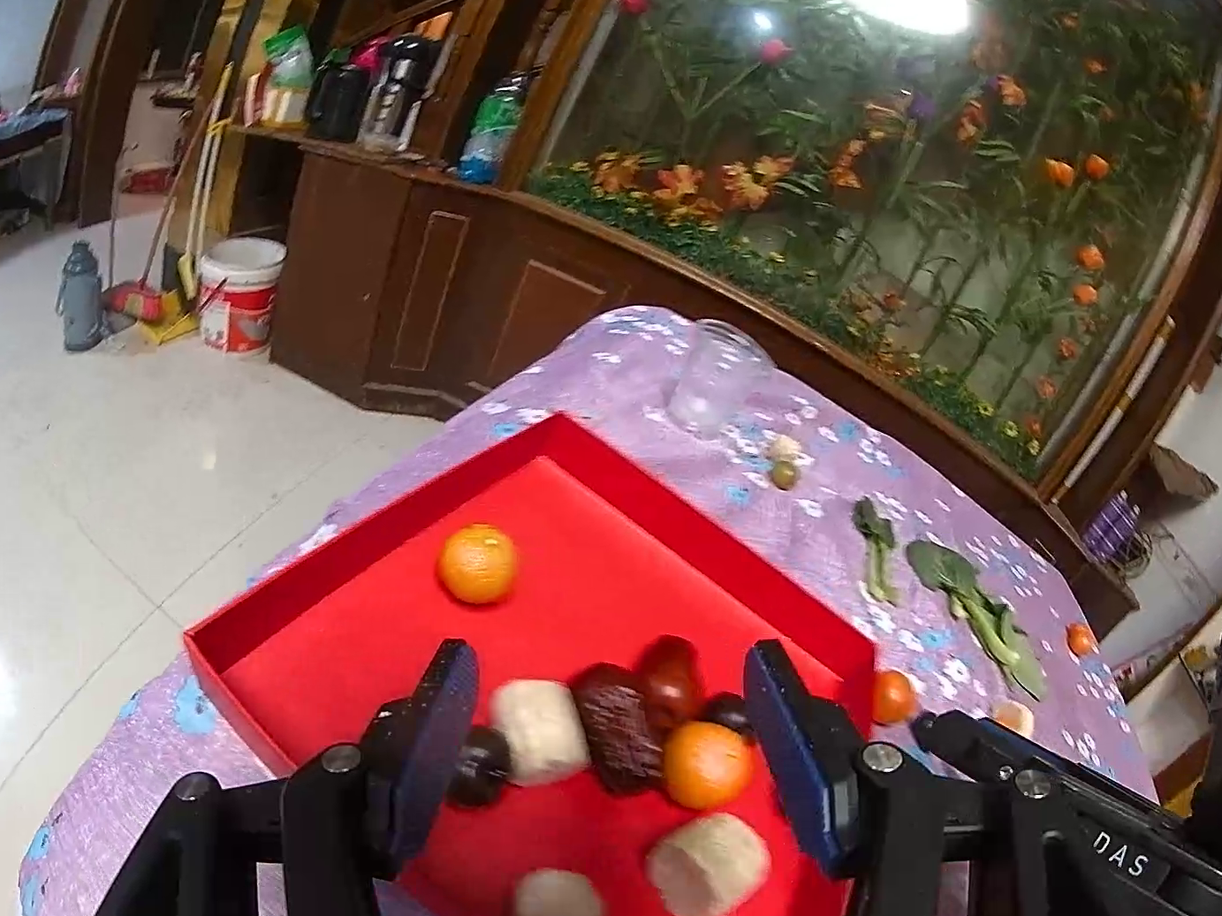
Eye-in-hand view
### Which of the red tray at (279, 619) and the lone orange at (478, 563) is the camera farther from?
the lone orange

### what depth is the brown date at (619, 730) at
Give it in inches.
7.1 inches

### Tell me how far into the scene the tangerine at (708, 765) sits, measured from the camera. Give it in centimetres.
18.2 centimetres

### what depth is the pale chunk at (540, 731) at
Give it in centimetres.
16.6 centimetres

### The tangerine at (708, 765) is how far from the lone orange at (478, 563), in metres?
0.117 metres

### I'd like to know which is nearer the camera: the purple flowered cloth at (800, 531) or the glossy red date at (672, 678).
the glossy red date

